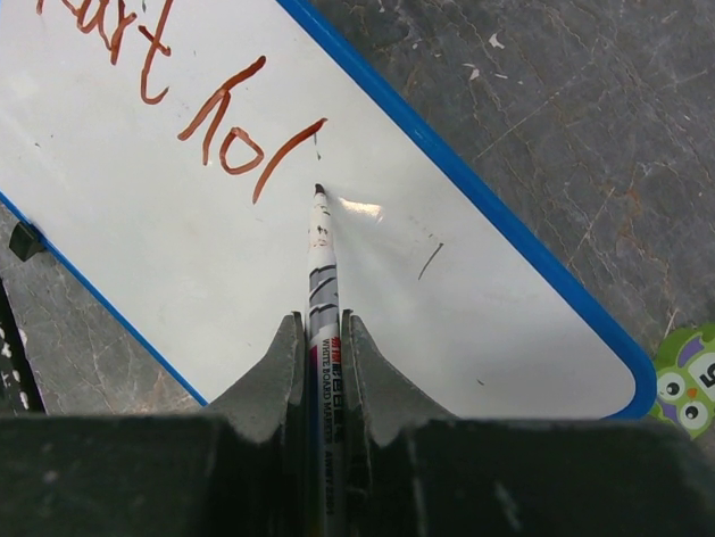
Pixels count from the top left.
Operator: Which is more close to camera, the surface at [432, 63] or the surface at [287, 394]?
Robot: Measured from the camera, the closer of the surface at [432, 63] and the surface at [287, 394] is the surface at [287, 394].
Operator: Need to know if the surface at [181, 229] is further from the camera than the surface at [48, 358].
Robot: no
Operator: Estimate the camera's range to the surface at [271, 391].
Robot: In camera coordinates, the surface at [271, 391] has a depth of 3.3 inches.
Operator: I'm trying to tell which is farther from the camera, the surface at [167, 81] or the surface at [509, 204].
Robot: Of the surface at [167, 81] and the surface at [509, 204], the more distant from the viewpoint is the surface at [509, 204].
